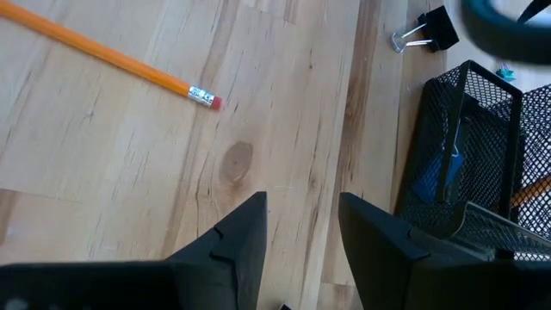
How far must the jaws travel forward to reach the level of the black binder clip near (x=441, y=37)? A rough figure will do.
About 6 inches, forward only.

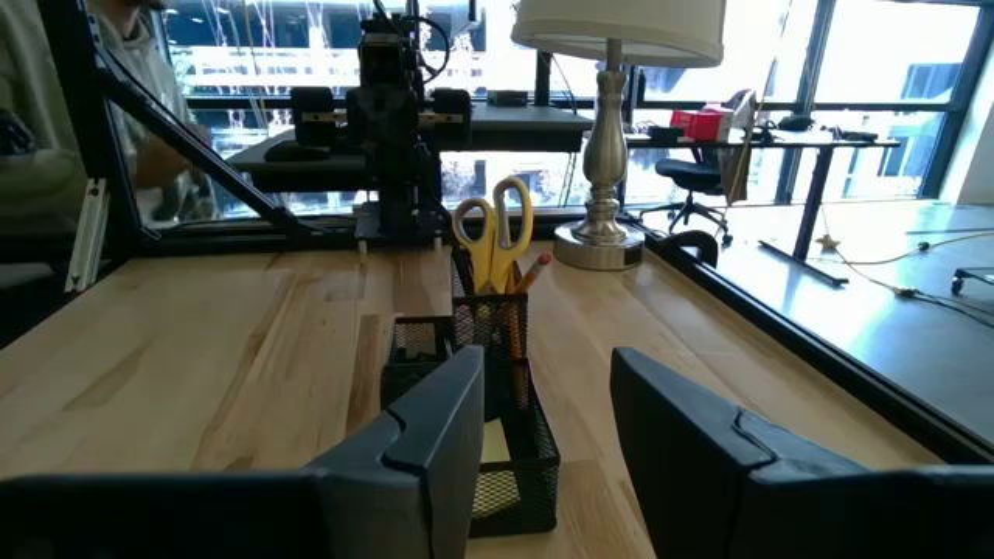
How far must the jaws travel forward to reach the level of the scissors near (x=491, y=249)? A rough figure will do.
About 12 inches, forward only.

